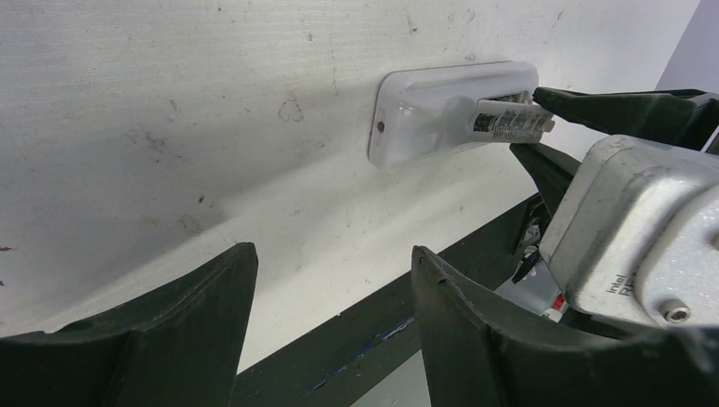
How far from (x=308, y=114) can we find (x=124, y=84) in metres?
0.071

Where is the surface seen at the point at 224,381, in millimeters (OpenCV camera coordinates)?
(-38, 50, 111)

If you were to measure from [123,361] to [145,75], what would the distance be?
8.8 cm

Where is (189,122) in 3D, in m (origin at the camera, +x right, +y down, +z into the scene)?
(-0.057, -0.027, 0.133)

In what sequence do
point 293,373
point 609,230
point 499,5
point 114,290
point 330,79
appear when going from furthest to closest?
point 293,373
point 499,5
point 330,79
point 114,290
point 609,230

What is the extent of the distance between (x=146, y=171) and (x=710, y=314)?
0.159m

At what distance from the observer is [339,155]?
192mm

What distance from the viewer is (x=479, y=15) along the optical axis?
21.6 centimetres

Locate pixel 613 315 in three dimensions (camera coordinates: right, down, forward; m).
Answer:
(0.061, 0.027, 0.097)

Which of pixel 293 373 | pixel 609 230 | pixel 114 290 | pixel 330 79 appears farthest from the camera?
pixel 293 373

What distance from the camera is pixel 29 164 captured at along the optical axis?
106mm

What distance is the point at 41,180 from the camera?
0.110m

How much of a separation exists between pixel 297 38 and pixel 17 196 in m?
0.101

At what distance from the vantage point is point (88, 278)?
0.437 ft

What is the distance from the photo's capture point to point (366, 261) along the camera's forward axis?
256mm

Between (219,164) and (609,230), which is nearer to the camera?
(609,230)

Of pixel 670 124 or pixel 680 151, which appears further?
pixel 670 124

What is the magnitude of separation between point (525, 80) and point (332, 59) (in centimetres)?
14.1

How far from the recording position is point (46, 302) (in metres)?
0.127

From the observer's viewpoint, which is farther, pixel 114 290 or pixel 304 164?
pixel 304 164

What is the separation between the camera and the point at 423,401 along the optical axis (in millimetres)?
525

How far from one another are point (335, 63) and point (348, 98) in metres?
0.018

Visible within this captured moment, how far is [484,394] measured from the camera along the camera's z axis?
71 mm
